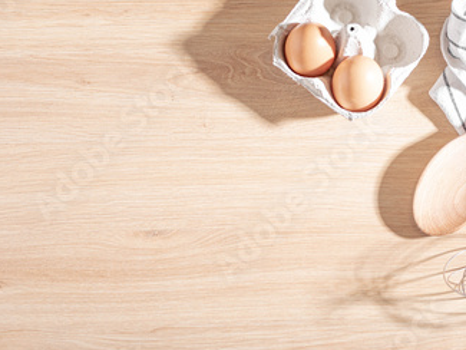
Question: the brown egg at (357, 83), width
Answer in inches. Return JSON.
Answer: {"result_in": 1.7}

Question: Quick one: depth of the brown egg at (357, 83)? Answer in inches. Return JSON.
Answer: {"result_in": 23.1}

